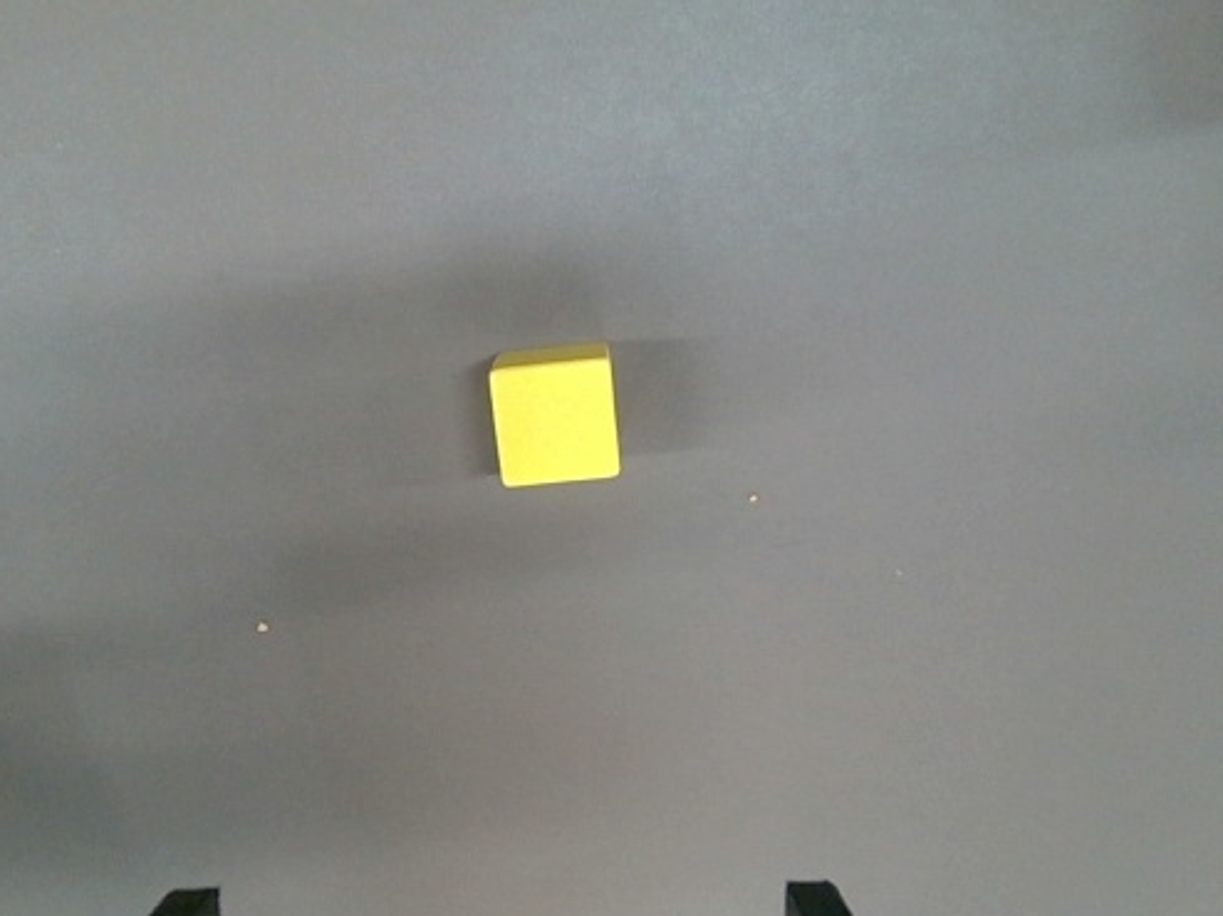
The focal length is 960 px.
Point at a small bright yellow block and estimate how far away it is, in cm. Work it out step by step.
Position in the image: (553, 402)
Edges: (496, 420), (614, 409)
Size in the image = √((614 - 496)² + (420 - 409)²) = 119 px
Actual size ≈ 4.8 cm
Distance = focal length · actual size / size in the image = 960 · 4.8 / 119 = 38.7 cm
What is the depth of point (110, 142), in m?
0.40
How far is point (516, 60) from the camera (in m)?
0.39
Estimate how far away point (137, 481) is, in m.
0.45
